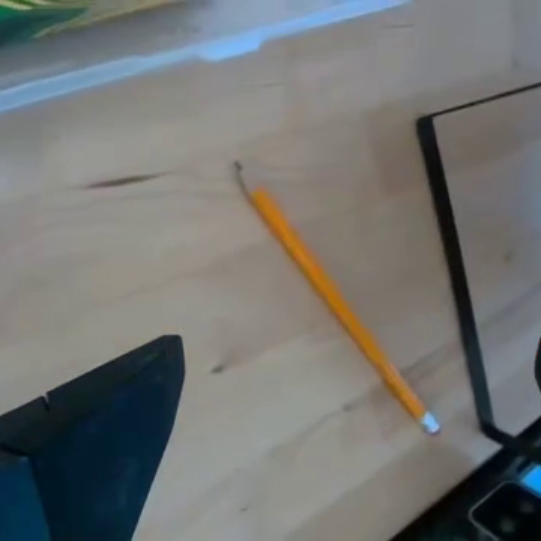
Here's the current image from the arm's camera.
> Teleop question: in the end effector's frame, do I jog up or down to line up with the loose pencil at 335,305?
Down.
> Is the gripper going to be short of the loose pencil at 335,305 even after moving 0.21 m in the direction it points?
No.
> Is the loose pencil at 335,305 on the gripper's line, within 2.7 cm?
No.
